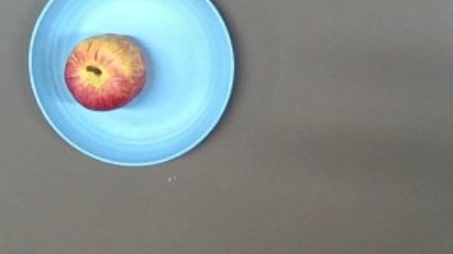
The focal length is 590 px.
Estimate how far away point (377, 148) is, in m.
0.606
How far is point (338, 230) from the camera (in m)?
0.619
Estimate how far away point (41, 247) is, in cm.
62.5
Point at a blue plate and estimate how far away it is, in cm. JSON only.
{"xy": [146, 3], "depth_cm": 57.8}
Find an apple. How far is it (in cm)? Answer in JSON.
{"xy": [107, 64], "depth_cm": 53.1}
